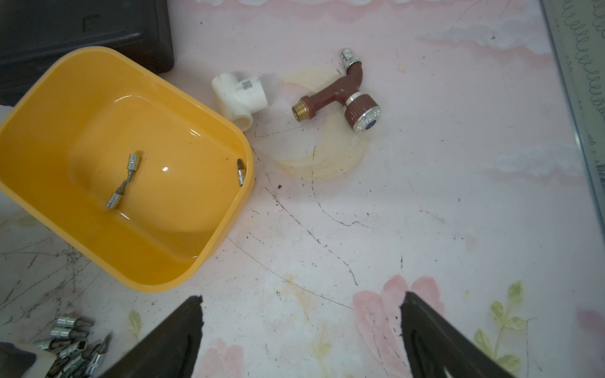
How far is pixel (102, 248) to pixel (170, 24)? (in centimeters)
approx 29.7 cm

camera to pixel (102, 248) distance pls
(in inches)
7.8 in, roughly.

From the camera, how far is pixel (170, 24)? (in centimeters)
Its depth is about 31.0 cm.

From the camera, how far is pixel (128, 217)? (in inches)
10.0 in from the camera.

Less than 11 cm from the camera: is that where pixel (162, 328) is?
Yes.

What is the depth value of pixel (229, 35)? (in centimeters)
30.7 cm.

